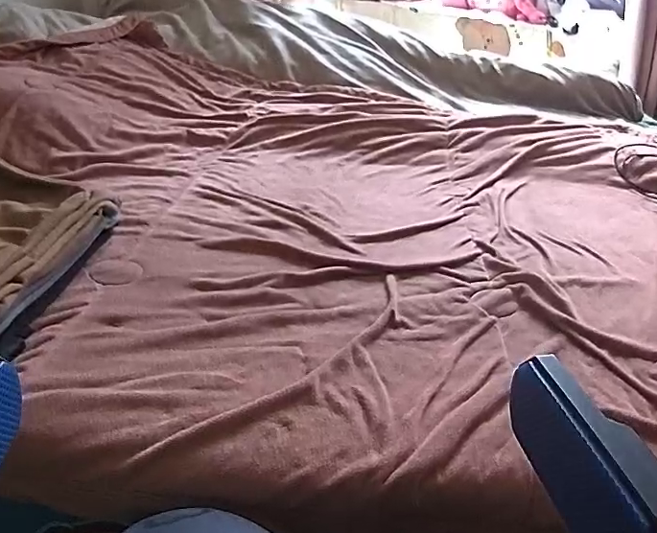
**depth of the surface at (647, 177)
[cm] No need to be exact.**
From the lens, the surface at (647, 177) is about 102 centimeters away.

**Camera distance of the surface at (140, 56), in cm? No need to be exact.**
In camera coordinates, the surface at (140, 56) has a depth of 111 centimeters.

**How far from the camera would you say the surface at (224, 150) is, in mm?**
The camera is separated from the surface at (224, 150) by 972 millimeters.

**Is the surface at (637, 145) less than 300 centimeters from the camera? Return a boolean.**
True

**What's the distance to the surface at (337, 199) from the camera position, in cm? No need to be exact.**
From the lens, the surface at (337, 199) is about 83 centimeters away.

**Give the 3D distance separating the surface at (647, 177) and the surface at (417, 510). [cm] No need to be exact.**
Measured in 3D, the distance from the surface at (647, 177) to the surface at (417, 510) is 92 centimeters.

